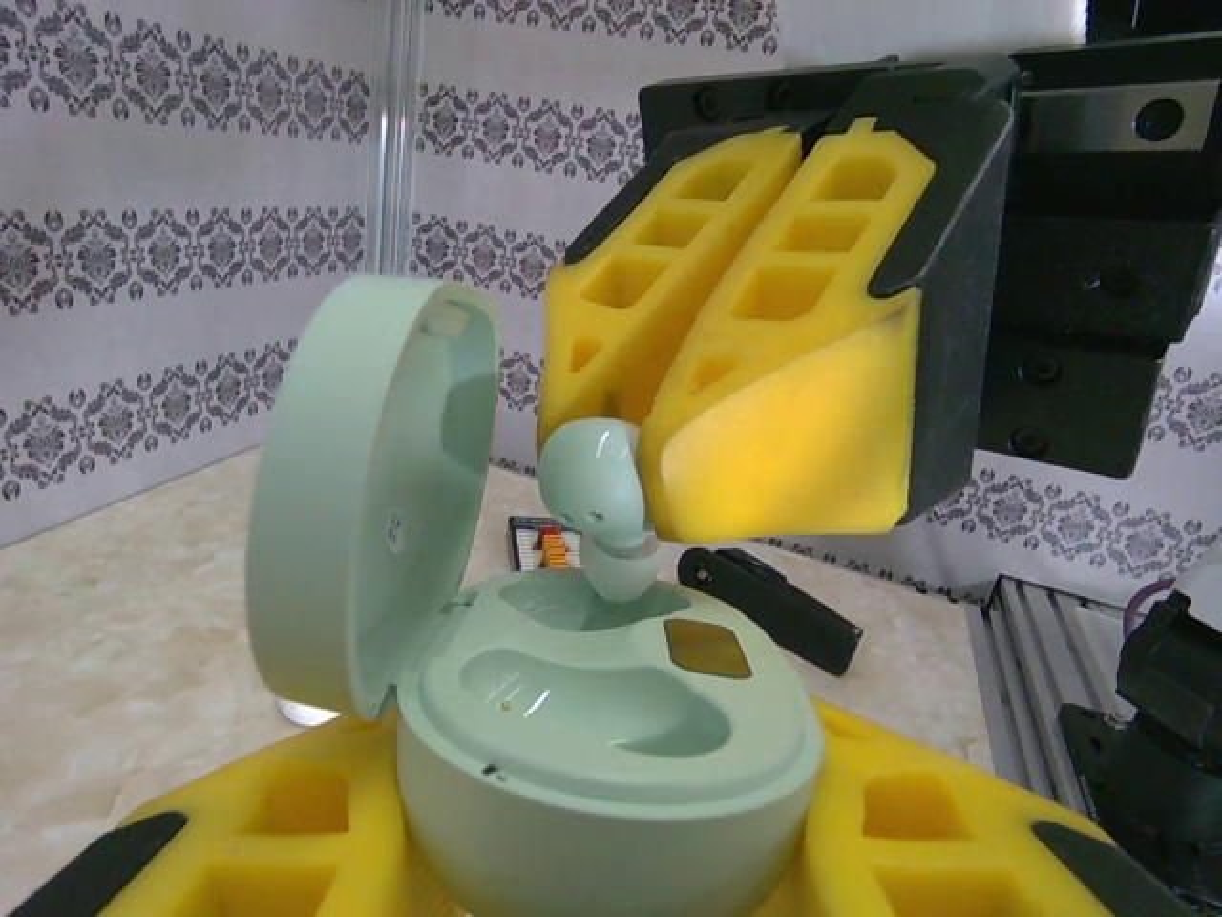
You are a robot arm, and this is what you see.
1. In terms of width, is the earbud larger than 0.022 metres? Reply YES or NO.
NO
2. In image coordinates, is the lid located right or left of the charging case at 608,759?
left
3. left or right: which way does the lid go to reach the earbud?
right
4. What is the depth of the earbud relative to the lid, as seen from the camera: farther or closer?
farther
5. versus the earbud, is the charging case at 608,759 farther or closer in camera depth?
closer
